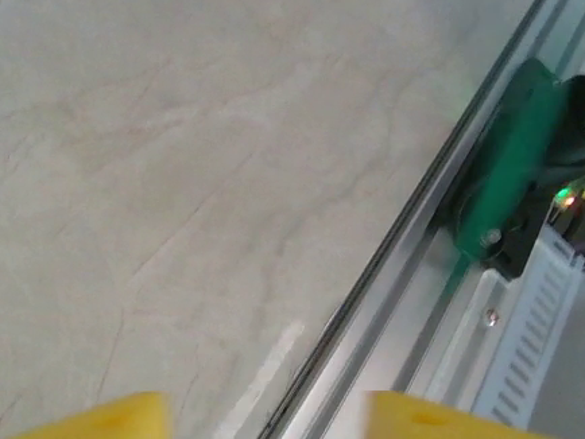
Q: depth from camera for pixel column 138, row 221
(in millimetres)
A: 252
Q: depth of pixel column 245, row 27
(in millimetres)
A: 322
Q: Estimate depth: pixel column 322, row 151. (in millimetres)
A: 319
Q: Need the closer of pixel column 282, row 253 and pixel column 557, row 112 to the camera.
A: pixel column 282, row 253
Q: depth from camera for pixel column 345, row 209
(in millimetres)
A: 312
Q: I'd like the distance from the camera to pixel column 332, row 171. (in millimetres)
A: 317
